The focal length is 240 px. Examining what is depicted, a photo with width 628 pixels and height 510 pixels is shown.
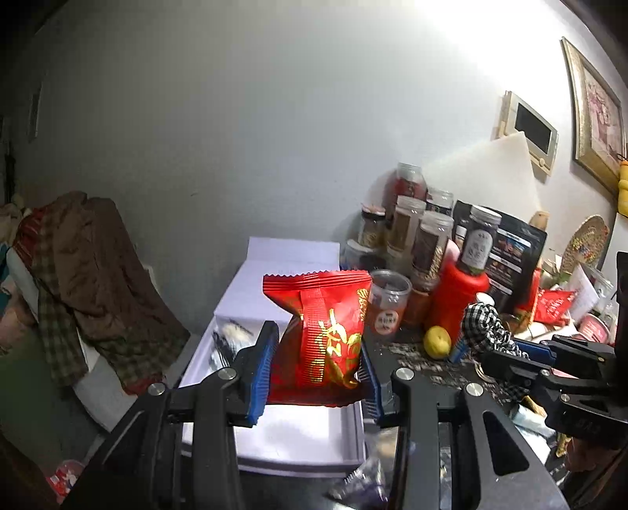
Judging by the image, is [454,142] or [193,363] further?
[454,142]

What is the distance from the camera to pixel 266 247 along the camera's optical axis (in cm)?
57.5

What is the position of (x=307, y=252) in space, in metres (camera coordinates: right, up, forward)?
(-0.014, 0.033, 0.576)

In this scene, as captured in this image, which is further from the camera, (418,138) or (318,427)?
(418,138)

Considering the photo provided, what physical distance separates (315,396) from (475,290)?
38.8cm

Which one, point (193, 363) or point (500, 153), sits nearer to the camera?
point (193, 363)

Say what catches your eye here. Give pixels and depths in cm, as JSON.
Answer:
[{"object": "white box", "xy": [298, 436], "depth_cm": 25.3}, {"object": "red snack packet", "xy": [322, 337], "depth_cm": 9.1}]

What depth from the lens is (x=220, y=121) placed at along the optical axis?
1.660ft

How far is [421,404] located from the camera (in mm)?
60

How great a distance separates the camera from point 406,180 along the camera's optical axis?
18.93 inches

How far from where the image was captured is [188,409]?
6.1 cm

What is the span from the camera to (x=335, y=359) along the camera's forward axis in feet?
0.291

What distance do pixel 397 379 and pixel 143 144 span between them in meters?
0.844

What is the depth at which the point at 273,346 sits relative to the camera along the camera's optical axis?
10.3 centimetres

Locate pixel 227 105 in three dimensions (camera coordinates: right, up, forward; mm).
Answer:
(-216, 406, 485)

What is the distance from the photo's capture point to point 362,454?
0.634ft

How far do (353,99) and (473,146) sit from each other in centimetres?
31.6

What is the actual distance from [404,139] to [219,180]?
0.477m
